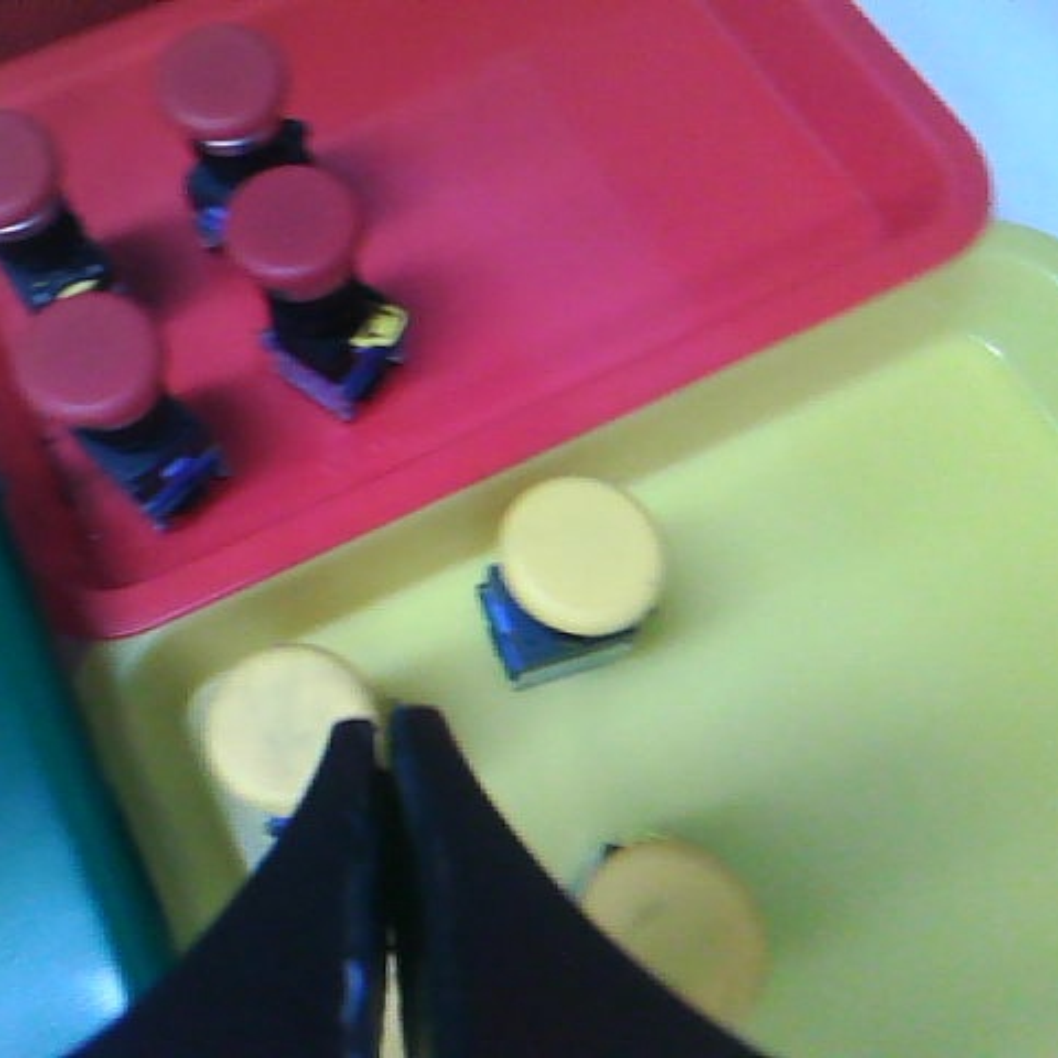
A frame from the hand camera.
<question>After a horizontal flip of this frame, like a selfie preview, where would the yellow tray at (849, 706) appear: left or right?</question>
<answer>left</answer>
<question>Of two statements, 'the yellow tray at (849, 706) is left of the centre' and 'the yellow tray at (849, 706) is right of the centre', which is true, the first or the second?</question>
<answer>the second</answer>
